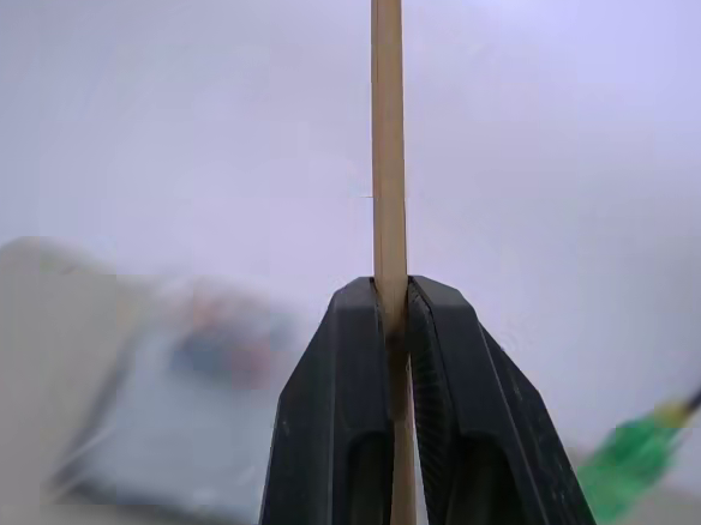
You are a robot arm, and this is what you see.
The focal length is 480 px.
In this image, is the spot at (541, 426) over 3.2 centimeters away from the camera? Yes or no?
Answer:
Yes.
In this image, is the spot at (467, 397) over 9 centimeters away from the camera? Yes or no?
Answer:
No.
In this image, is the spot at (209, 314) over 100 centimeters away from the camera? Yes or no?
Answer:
No.
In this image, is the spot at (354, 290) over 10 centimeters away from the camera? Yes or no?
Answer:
No.
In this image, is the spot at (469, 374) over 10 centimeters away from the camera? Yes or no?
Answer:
No.
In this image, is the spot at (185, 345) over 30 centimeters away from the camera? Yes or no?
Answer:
Yes.
